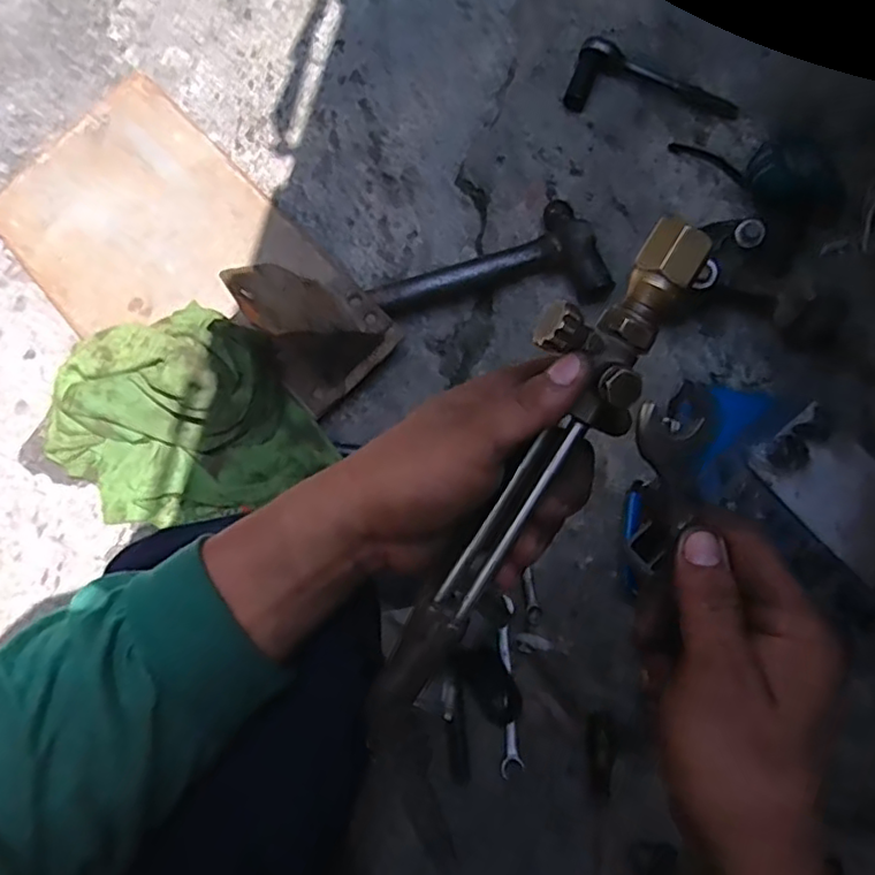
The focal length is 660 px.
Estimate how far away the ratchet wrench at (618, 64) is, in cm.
78.4
